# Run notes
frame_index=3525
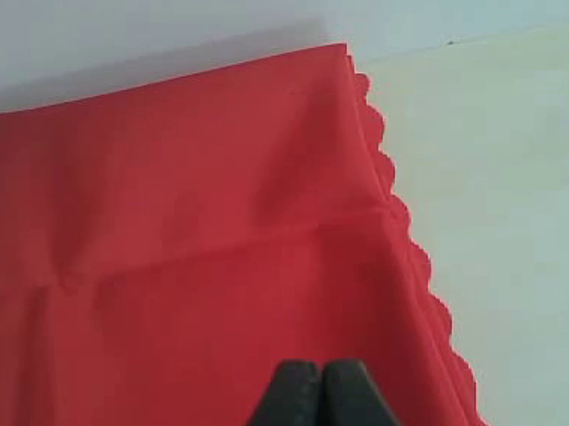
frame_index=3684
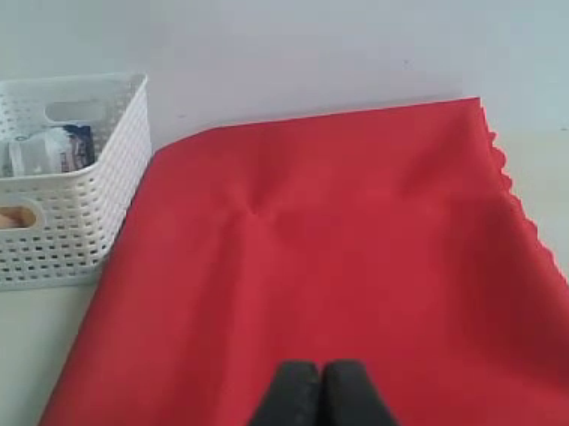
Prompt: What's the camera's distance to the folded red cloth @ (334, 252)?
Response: That's 516mm.

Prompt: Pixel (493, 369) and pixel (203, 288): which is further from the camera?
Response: Pixel (203, 288) is the more distant one.

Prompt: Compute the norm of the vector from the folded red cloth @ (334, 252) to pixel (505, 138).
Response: Roughly 258mm in a straight line.

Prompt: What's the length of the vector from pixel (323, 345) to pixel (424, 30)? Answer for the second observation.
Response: That's roughly 340mm.

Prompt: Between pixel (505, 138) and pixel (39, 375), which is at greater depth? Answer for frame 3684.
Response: pixel (505, 138)

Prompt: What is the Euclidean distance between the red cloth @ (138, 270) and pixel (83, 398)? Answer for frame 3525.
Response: roughly 78mm

